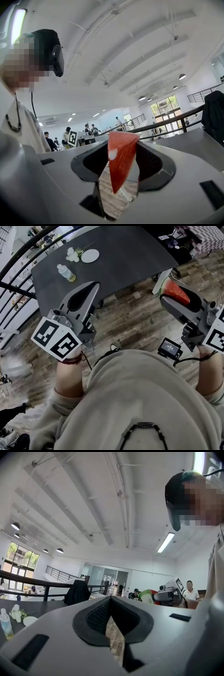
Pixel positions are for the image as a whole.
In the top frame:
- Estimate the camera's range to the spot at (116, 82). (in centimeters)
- About 437.4 centimeters.
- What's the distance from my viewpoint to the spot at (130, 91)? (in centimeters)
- About 605.4 centimeters from the camera.
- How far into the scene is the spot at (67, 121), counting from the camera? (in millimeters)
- It's 6076 millimeters away.
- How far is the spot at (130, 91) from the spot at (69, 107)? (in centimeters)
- That's roughly 528.4 centimeters.
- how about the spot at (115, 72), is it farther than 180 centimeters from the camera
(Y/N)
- Y.
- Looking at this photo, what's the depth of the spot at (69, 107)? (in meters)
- 2.637 meters.
